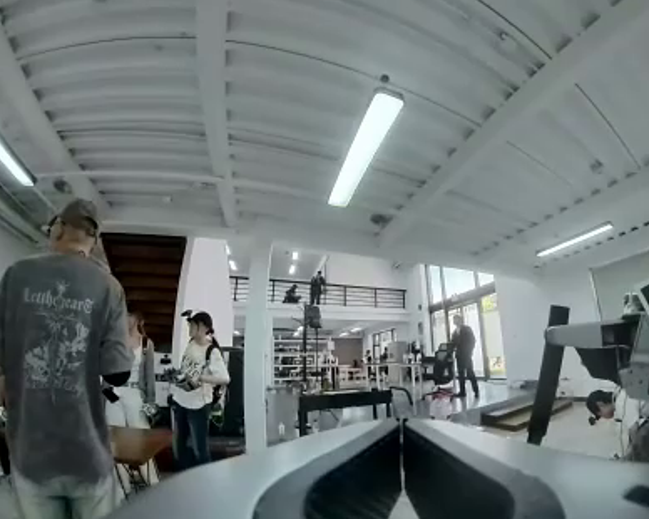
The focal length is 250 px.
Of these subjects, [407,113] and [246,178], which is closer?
[407,113]

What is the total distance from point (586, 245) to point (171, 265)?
22.246ft

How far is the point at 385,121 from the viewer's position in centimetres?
144.9

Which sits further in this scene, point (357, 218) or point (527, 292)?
point (527, 292)

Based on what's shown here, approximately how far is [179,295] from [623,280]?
6.927 m

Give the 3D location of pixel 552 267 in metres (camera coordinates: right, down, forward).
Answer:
(4.586, 0.029, 3.815)

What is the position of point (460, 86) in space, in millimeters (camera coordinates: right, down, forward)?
(834, -1217, 1398)

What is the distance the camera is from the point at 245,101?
1776 mm

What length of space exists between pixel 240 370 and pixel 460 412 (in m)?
3.131

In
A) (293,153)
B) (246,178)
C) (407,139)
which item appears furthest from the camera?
(246,178)

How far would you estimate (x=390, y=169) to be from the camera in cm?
231.1

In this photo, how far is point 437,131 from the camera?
1807 mm

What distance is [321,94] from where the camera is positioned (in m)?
1.682

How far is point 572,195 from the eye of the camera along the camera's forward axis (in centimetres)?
202.4

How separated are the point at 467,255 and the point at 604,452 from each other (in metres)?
3.484

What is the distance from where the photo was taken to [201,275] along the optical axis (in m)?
3.468

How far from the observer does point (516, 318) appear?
14.533 feet

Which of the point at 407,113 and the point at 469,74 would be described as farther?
the point at 407,113

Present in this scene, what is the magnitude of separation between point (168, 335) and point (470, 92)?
4221mm

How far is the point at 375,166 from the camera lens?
2309 millimetres

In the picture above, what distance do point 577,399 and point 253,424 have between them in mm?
5509

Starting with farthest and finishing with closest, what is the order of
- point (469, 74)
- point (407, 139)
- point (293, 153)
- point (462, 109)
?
point (293, 153)
point (407, 139)
point (462, 109)
point (469, 74)

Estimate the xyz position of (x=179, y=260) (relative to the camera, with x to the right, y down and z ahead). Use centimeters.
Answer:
(-205.3, -2.1, 358.1)
